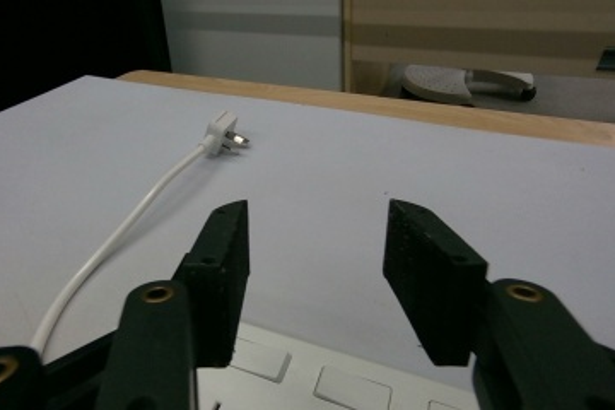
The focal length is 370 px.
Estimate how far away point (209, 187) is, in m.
0.317
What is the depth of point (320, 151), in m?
0.348
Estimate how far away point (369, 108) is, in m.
0.444
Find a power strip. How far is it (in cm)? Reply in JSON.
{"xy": [286, 374], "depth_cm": 15.8}
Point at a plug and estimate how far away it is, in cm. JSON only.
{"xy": [222, 140], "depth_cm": 34.5}
